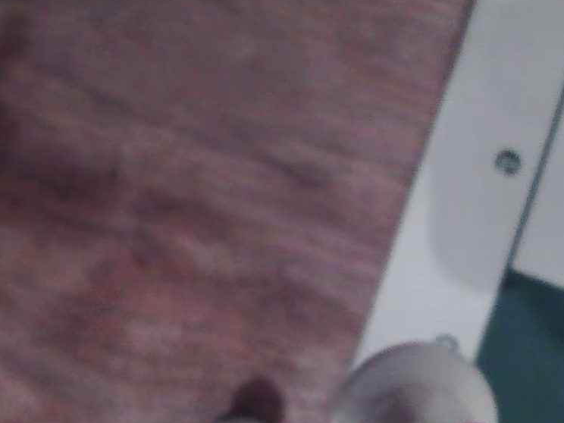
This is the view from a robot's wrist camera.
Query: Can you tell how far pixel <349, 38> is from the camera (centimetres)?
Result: About 18.4 centimetres.
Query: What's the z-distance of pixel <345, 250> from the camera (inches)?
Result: About 7.3 inches.
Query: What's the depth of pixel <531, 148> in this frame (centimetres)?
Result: About 17.6 centimetres.
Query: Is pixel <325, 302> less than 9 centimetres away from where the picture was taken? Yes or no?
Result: No.
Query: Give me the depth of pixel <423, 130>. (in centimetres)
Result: About 18.1 centimetres.
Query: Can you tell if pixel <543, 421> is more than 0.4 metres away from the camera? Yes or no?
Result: No.
